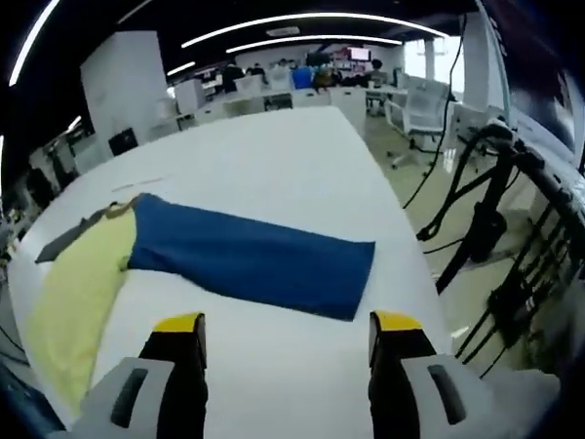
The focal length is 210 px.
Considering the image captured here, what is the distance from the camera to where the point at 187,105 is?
200.2cm

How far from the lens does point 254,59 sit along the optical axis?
443.0 cm

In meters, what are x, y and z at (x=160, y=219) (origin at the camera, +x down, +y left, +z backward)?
(0.000, 0.218, -0.291)

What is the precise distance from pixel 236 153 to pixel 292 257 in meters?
0.364

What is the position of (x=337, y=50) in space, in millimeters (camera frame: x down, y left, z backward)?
(-4090, -1124, -3648)

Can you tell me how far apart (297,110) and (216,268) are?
818 mm

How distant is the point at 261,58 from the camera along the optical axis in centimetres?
442.2

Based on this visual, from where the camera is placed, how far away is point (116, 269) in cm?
20.9

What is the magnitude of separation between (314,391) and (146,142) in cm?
329.1

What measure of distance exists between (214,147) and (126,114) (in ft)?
8.976

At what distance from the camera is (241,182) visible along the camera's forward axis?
350 millimetres

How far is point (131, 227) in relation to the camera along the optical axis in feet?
0.946

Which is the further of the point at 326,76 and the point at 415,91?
the point at 326,76

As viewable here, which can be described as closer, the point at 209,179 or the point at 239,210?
the point at 239,210

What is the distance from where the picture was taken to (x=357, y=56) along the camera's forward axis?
3418 millimetres

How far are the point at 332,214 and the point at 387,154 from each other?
2174 millimetres

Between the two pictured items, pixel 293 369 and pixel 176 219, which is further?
pixel 176 219

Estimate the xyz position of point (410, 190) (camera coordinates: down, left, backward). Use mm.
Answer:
(-246, -993, -1517)

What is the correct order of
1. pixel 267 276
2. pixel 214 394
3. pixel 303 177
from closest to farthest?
pixel 214 394
pixel 267 276
pixel 303 177

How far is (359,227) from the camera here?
231 millimetres

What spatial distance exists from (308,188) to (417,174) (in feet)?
6.197

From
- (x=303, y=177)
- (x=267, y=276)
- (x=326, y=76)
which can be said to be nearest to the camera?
(x=267, y=276)

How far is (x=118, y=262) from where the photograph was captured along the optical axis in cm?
22.0
